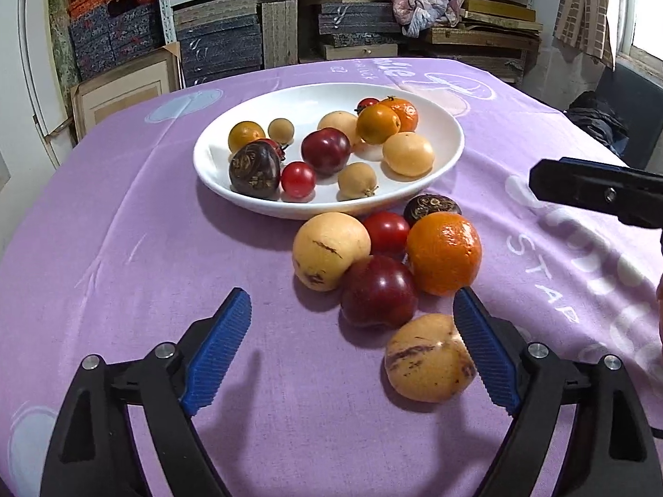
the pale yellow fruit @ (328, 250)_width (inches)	2
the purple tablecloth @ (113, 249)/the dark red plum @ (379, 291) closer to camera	dark red plum
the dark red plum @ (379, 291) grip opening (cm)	4
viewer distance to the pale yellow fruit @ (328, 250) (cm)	15
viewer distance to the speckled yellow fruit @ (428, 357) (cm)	11
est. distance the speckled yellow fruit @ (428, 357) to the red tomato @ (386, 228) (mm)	88
